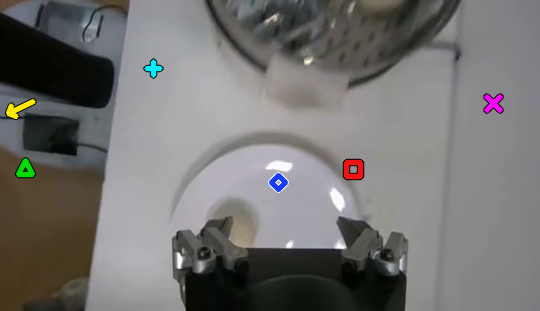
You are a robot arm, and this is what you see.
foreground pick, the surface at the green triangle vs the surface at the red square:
The surface at the red square.
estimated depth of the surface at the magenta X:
0.495 metres.
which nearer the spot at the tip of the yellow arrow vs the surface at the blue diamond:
The surface at the blue diamond.
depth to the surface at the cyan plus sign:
0.450 metres.
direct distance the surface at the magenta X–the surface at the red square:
0.286 metres.
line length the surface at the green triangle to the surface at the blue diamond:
1.255 metres.
